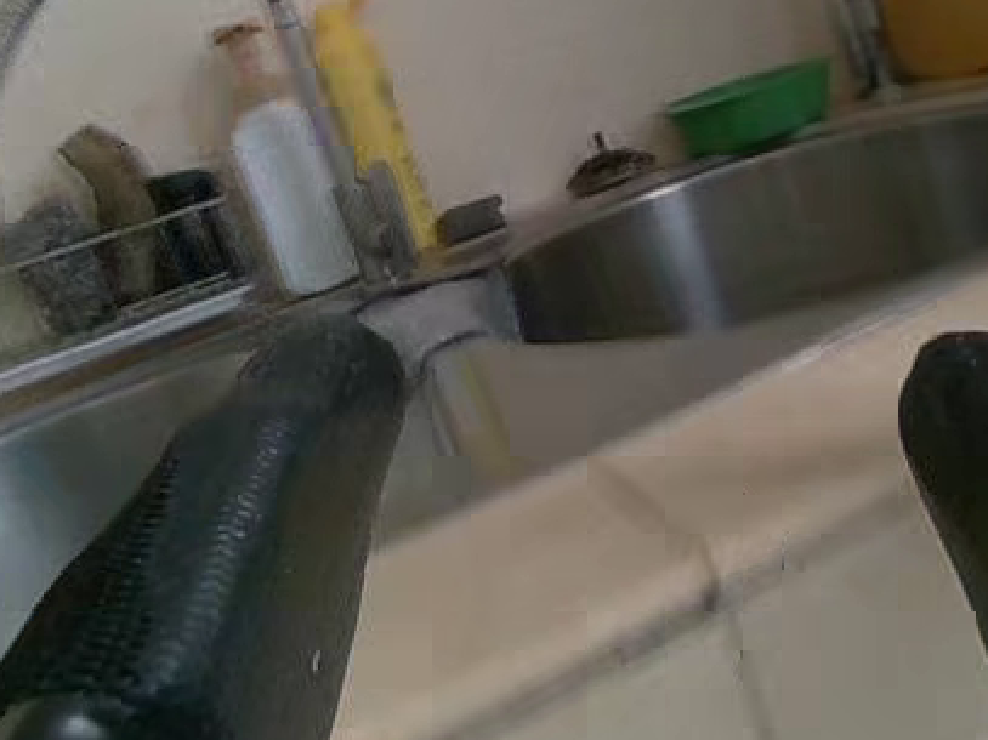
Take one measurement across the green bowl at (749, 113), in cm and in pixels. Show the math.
Physical size ≈ 12.2 cm
Edge pixels: (680, 137), (830, 87)
Size in pixels = √((830 - 680)² + (137 - 87)²) = 158 px
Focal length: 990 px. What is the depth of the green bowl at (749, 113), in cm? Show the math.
Depth = focal length · physical size / size in pixels = 990 · 12.2 / 158 = 76.4 cm
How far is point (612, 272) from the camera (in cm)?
69.2
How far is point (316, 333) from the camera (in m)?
0.095
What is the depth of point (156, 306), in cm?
64.8
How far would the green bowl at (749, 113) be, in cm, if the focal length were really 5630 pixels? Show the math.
Depth = focal length · physical size / size in pixels = 5630 · 12.2 / 158 = 434.7 cm
